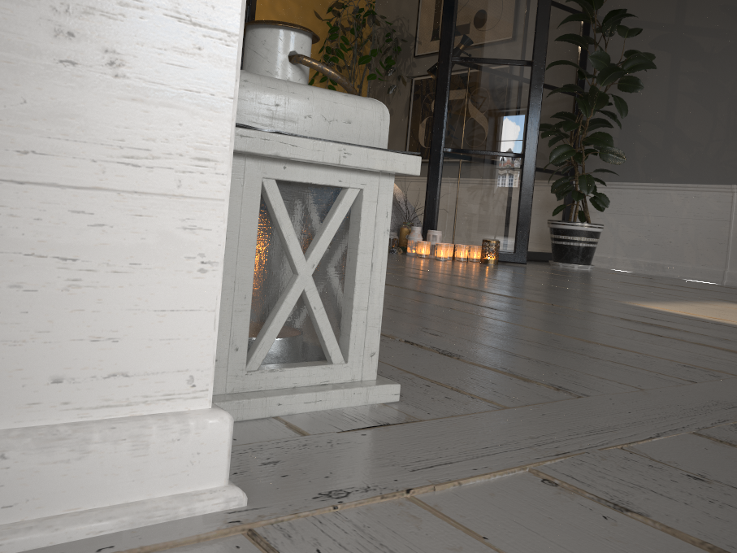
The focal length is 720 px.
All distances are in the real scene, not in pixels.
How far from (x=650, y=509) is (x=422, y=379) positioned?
1.57ft

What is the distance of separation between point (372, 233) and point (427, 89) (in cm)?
580

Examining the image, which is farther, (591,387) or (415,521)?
(591,387)

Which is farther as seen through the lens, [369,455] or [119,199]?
[369,455]

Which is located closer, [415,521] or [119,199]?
[119,199]

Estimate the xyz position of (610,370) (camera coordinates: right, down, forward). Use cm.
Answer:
(44, 17, 130)

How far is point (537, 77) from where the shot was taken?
4205 mm

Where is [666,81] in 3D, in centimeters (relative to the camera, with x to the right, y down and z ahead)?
(195, -127, 459)

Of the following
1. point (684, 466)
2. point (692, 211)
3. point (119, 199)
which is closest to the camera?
point (119, 199)

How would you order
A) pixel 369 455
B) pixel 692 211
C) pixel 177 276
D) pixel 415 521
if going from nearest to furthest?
pixel 177 276
pixel 415 521
pixel 369 455
pixel 692 211

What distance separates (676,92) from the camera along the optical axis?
4.54m

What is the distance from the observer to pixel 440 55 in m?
4.29

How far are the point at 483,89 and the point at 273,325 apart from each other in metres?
3.71

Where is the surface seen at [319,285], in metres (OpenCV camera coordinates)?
(-0.06, 0.01, 0.91)

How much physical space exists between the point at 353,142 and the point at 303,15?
624 cm

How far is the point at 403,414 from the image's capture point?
890mm

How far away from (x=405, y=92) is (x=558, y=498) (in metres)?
6.38

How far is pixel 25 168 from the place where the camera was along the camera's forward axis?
0.48 meters

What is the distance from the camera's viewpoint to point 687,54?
176 inches

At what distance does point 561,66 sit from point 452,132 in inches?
48.1

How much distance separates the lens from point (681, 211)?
4.51 meters

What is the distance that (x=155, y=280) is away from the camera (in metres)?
0.54

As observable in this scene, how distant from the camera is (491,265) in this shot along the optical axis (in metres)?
4.09
